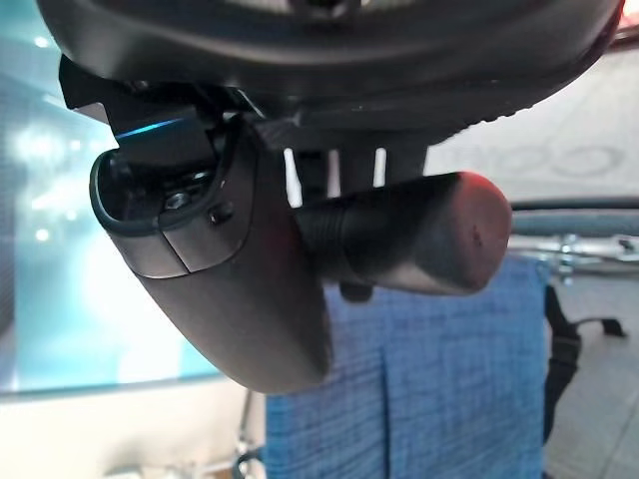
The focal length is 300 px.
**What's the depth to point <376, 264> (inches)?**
Approximately 2.8 in.

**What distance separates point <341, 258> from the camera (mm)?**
Close to 79 mm.

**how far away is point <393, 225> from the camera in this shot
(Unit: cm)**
Estimated at 6.7 cm.

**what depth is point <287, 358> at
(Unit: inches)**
Depth: 2.9 in.

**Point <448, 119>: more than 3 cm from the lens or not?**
Yes

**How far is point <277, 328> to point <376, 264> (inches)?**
1.1 in

